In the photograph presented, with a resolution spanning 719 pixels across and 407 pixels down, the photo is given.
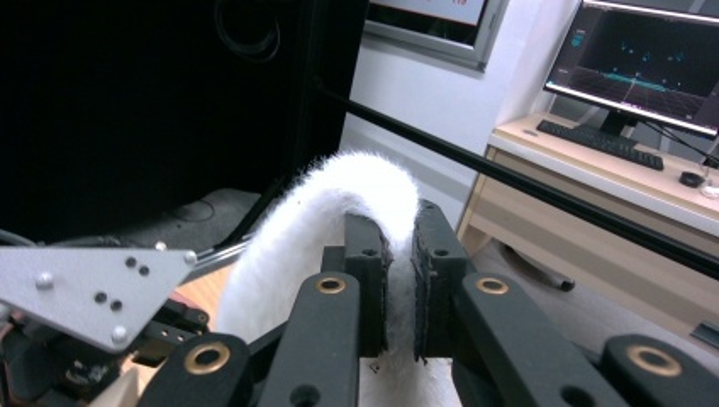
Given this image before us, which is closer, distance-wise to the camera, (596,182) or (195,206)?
(596,182)

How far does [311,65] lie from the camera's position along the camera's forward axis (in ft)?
4.490

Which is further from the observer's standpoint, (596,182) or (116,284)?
(596,182)

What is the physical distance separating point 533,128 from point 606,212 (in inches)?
23.49

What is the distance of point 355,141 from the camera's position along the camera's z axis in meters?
1.768

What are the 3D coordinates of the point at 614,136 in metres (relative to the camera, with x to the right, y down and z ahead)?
(1.038, -0.271, 1.484)

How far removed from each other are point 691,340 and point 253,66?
1836mm

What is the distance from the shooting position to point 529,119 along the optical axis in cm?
152.2

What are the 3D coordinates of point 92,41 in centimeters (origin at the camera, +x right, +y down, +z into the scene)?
(-81.6, -49.5, 111.9)

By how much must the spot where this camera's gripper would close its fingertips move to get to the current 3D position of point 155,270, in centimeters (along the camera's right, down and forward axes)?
(-11.6, 2.9, 8.1)

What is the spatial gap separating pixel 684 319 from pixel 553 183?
56.5cm

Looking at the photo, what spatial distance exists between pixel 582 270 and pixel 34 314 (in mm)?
1479

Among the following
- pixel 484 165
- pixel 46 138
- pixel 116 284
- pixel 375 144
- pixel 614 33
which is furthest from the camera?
pixel 375 144

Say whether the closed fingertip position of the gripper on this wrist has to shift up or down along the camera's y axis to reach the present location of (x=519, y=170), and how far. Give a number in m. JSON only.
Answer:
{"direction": "up", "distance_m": 0.122}

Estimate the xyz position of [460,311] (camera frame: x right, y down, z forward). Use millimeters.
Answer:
(20, 21, 72)

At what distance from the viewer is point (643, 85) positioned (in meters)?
1.300

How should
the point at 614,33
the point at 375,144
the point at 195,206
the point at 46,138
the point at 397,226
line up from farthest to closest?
the point at 195,206
the point at 375,144
the point at 614,33
the point at 46,138
the point at 397,226

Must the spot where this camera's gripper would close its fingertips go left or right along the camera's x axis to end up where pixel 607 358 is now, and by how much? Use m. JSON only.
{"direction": "right", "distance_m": 0.029}

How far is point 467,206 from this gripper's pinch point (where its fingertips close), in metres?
1.443

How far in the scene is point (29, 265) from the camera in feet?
0.504

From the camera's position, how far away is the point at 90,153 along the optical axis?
130.4 cm

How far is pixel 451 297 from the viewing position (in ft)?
0.254

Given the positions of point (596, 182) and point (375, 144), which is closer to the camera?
point (596, 182)

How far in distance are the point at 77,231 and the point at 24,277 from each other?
1573 mm

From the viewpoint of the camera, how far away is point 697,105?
4.023 feet

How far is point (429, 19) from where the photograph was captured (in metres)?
1.308

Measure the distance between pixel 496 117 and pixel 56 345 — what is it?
1.320 metres
